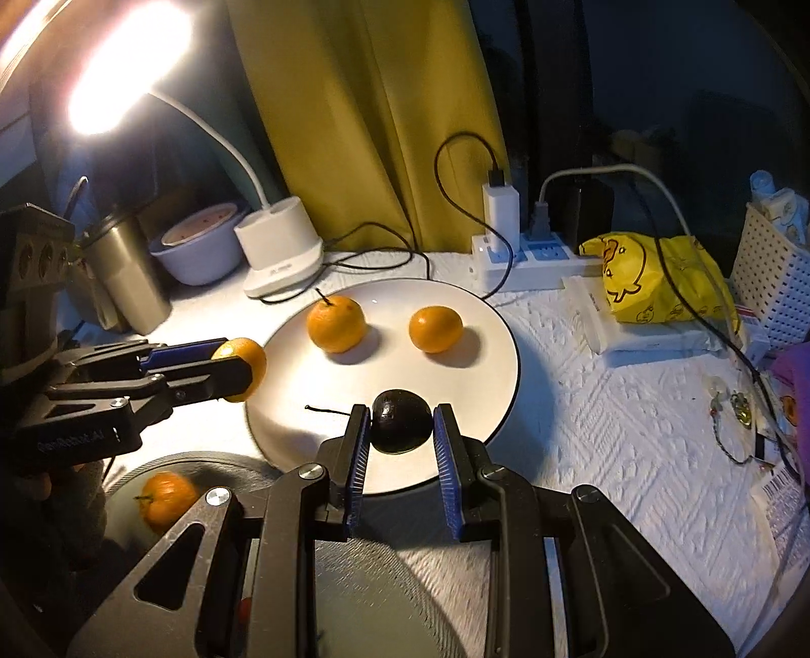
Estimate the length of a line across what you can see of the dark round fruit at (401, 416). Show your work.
Actual size ≈ 2.6 cm
Edges: (401, 389), (401, 452)
Size in pixels = 452 - 389 = 63 px
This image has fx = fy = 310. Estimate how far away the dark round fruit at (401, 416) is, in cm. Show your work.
Depth = focal length * actual size / size in pixels = 310 * 2.6 / 63 = 12.8 cm
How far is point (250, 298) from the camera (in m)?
0.33
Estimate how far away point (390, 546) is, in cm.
12.9
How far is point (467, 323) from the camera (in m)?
0.22
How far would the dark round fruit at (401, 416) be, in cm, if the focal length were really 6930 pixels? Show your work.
Depth = focal length * actual size / size in pixels = 6930 * 2.6 / 63 = 286.0 cm
